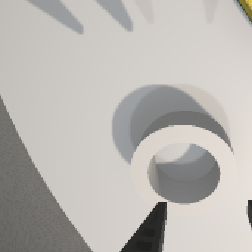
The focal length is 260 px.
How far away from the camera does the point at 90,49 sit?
0.946 ft

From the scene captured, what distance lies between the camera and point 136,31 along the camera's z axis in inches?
10.55

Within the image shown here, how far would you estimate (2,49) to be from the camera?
0.321 m

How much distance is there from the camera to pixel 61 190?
0.375 m

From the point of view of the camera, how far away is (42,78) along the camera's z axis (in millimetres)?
319

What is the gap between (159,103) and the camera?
0.289 m

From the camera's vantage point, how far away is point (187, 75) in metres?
0.270
